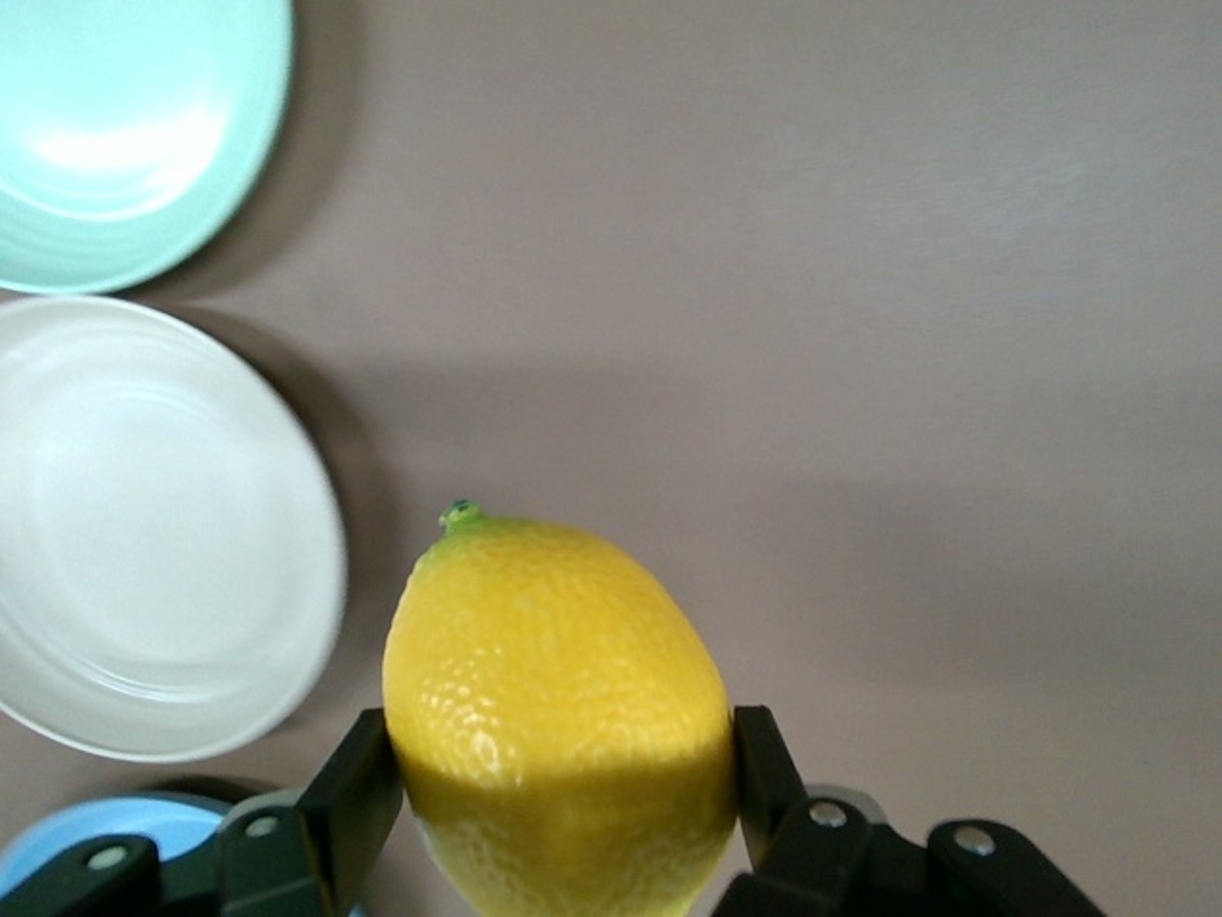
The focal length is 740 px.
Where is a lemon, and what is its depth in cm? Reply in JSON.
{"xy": [558, 707], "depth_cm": 12.6}
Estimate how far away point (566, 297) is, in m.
0.275
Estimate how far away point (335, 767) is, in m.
0.128
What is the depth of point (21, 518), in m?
0.312
